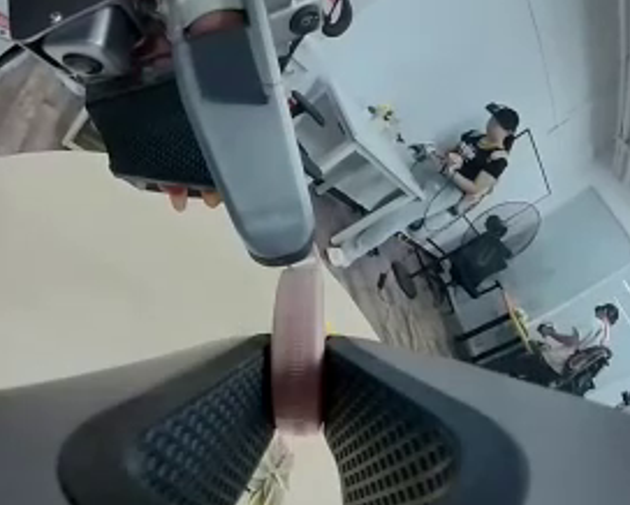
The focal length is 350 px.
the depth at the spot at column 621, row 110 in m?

2.49 m

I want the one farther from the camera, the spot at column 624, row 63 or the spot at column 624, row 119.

the spot at column 624, row 119

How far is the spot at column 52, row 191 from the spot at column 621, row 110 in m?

4.04 m

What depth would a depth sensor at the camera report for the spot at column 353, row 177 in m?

3.00 m

